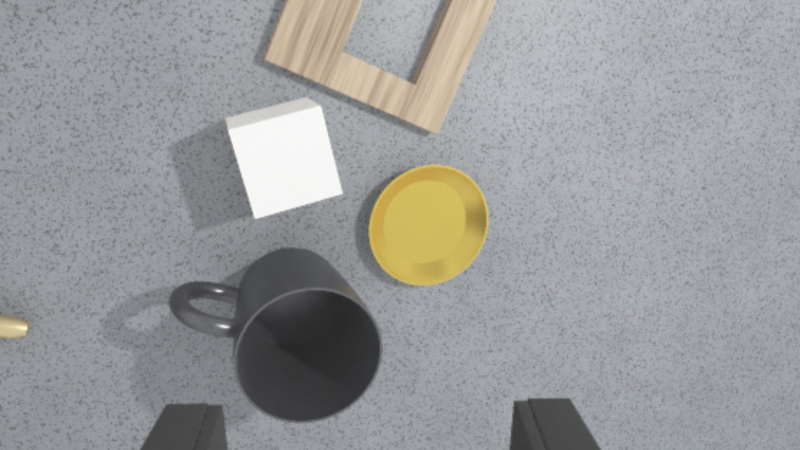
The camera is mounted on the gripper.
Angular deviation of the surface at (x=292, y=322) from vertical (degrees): 90
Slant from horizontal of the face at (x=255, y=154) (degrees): 0
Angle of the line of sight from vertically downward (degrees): 24
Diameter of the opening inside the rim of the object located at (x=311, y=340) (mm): 75
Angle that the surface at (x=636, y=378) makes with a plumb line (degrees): 90
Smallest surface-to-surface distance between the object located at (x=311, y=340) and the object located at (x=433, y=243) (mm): 24
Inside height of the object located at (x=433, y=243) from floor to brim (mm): 9
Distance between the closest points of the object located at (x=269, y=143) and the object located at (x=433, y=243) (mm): 32
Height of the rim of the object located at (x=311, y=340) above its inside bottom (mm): 77
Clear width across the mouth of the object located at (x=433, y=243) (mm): 77
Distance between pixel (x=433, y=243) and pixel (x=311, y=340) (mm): 101
